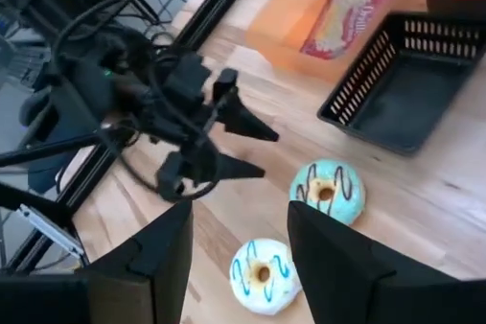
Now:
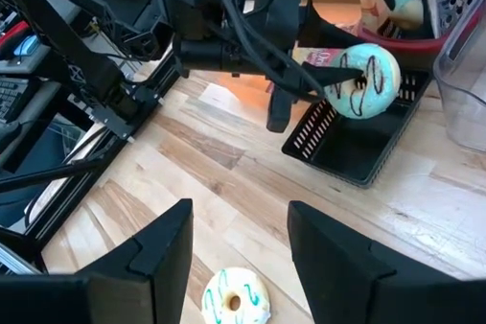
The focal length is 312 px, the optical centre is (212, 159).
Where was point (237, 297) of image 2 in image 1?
[266, 268]
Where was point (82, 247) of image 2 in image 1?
[111, 215]
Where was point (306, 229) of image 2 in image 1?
on the gripper
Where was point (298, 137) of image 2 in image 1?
[335, 101]
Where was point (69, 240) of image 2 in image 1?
[98, 207]
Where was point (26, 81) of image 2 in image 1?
[50, 50]
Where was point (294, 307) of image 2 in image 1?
hidden
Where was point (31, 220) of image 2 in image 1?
[61, 188]
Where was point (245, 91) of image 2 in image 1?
[277, 53]
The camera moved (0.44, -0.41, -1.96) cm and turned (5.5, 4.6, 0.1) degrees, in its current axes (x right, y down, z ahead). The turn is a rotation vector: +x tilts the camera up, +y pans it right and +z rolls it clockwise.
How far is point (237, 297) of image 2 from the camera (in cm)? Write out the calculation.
In image 1: (266, 268)
Lens distortion: small
Without the rotation = (266, 268) rotated by (-5.5, -4.6, -0.1) degrees = (242, 301)
Parallax in x = 242 − 237 = 5 px, too small to triangulate
Depth by eye ≈ 37.3 cm
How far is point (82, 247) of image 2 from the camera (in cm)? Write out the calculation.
In image 1: (111, 215)
Lens distortion: small
Without the rotation = (111, 215) rotated by (-5.5, -4.6, -0.1) degrees = (80, 249)
Parallax in x = 80 − 82 = -2 px, too small to triangulate
Depth by eye ≈ 59.6 cm
